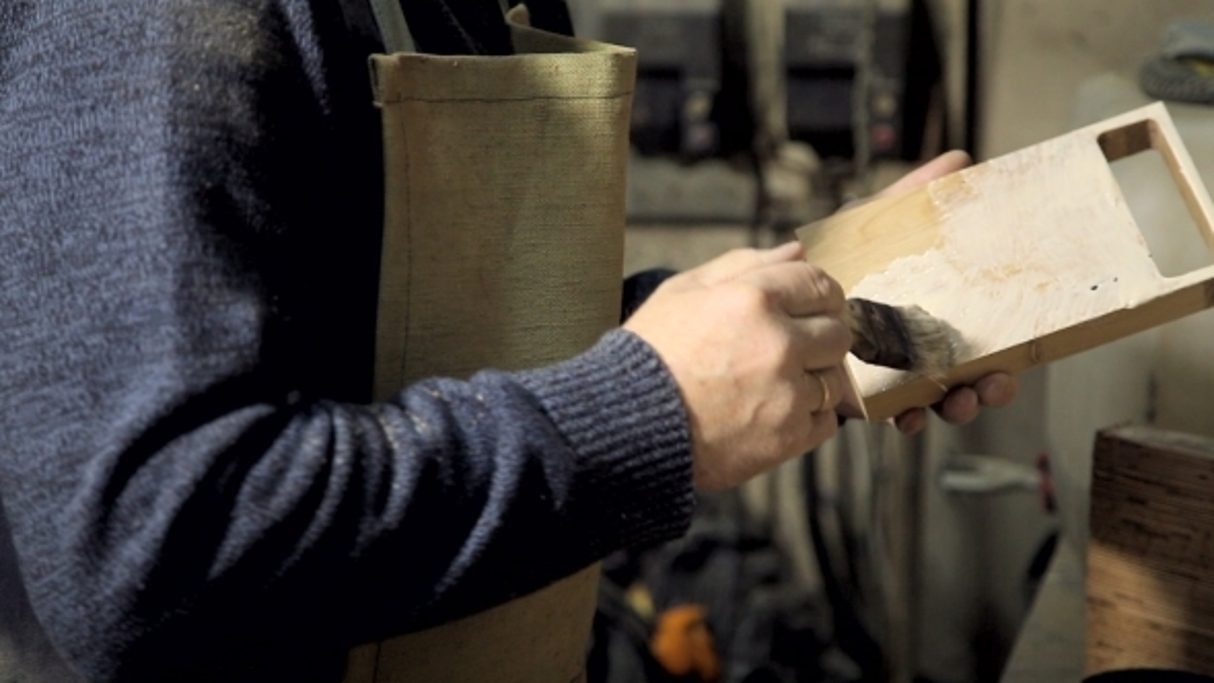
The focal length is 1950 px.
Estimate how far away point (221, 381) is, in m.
0.779
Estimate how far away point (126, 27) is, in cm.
79.6
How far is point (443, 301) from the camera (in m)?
0.935
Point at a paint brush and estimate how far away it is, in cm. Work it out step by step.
Location: (900, 336)
Edge pixels: (848, 319), (951, 354)
Size in pixels = sqrt((951 - 848)^2 + (354 - 319)^2) = 109 px
Physical size ≈ 5.5 cm
Depth = focal length * physical size / size in pixels = 1950 * 5.5 / 109 = 98.4 cm
